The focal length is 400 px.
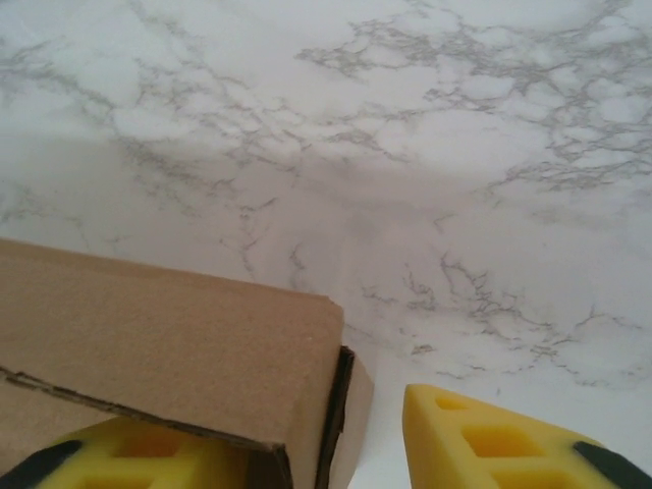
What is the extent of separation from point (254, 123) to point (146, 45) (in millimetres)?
151

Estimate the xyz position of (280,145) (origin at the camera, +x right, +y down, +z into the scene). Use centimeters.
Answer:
(-3.5, -8.0, 31.4)

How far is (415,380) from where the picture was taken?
243 millimetres

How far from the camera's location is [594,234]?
0.257 metres

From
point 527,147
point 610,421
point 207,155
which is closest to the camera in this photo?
point 610,421

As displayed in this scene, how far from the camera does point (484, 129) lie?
29.4cm

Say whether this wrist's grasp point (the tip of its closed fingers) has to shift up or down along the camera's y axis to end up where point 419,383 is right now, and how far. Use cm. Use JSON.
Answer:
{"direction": "down", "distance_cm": 4.6}

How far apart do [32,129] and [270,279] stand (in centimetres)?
27.2

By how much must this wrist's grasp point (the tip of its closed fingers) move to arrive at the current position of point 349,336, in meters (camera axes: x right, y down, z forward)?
(0.015, 0.021, 0.164)

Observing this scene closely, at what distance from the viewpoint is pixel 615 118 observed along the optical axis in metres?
0.283

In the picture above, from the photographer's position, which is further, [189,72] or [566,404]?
[189,72]

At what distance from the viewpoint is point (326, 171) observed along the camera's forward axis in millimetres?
300

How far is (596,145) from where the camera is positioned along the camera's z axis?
278 mm

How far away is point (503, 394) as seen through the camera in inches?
9.19

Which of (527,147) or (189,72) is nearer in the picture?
(527,147)

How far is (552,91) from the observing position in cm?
29.7

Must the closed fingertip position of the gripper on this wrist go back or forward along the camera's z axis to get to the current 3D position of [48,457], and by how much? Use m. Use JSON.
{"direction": "back", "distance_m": 0.033}

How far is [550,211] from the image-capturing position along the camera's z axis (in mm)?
266

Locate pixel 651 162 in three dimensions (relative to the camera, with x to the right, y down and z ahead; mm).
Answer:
(220, -58, 268)

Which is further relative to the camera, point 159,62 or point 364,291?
point 159,62

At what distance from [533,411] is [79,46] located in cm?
48.7

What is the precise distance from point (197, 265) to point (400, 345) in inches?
6.02

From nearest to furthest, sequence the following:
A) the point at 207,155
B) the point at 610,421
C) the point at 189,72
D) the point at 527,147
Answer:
the point at 610,421, the point at 527,147, the point at 207,155, the point at 189,72

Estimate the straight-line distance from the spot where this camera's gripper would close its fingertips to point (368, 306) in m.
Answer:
0.171

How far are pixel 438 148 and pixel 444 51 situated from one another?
0.092 metres

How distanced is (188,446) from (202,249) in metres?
0.241

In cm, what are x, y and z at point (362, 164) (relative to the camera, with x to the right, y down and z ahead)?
(2.7, -6.2, 29.8)
